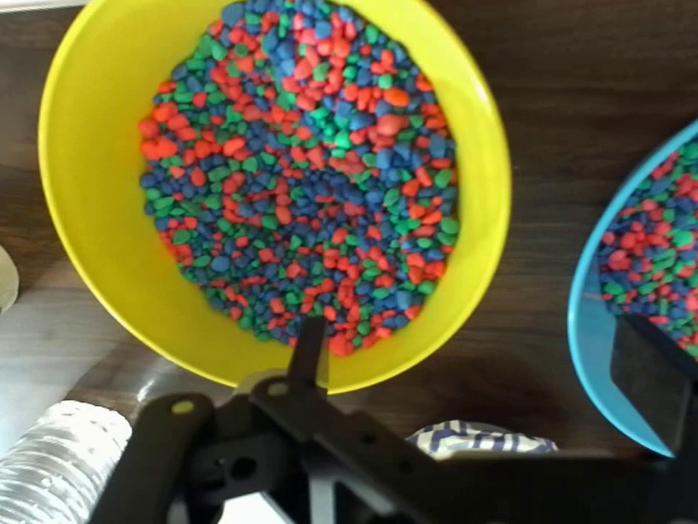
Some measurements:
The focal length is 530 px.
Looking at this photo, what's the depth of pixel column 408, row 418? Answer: 0.319 meters
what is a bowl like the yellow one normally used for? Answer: it's normally used for holding or serving things like food.
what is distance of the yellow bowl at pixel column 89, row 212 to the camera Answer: 0.221 meters
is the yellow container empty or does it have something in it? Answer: it has lots of small coloured pebbles in it.
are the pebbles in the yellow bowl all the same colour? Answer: no, they're a mix of red, green and blue.
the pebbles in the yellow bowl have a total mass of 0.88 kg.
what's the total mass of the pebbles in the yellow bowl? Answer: 0.88 kg
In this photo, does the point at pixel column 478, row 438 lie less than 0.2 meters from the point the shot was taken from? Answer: no
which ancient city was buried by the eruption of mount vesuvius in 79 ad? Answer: pompeii
